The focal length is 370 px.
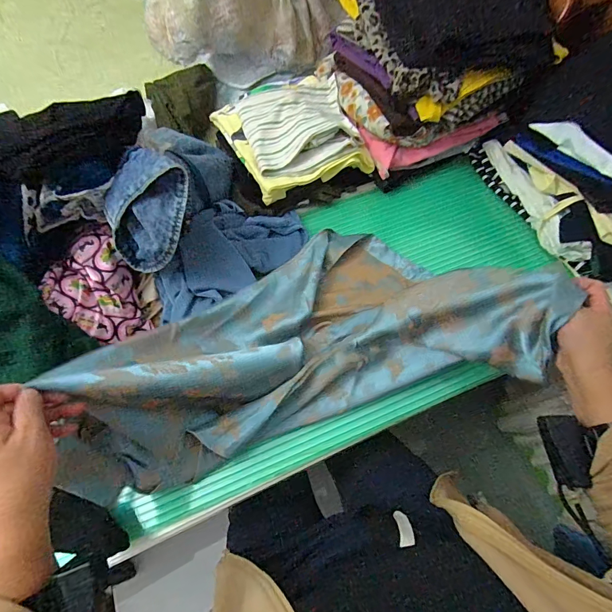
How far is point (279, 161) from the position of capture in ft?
2.107

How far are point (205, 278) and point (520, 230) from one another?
0.562 metres

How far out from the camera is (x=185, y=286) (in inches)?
22.10

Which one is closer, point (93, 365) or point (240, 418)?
point (93, 365)

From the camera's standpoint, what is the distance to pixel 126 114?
509 millimetres

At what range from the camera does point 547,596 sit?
0.657ft

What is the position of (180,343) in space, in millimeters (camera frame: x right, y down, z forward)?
(-165, 50, 487)

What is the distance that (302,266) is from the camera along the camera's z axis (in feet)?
2.000

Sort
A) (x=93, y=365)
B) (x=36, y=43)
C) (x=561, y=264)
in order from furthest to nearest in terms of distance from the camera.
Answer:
(x=36, y=43), (x=561, y=264), (x=93, y=365)

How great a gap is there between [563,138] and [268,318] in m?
0.526

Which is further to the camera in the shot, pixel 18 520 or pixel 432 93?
pixel 432 93

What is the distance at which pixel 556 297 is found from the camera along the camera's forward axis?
0.420 metres

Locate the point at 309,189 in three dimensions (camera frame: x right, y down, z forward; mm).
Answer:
(6, -232, 732)

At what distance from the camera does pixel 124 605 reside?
0.911 m

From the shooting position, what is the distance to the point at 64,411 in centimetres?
37.2

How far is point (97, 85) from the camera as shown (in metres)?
0.987

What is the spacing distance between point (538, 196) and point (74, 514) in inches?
32.59

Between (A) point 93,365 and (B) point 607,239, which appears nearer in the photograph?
(A) point 93,365

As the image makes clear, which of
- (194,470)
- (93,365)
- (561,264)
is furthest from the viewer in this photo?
(561,264)

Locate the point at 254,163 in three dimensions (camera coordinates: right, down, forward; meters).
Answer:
(-0.091, -0.251, 0.649)

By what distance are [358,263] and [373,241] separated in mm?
51

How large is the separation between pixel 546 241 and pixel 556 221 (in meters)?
0.036

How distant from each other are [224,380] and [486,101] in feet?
2.089
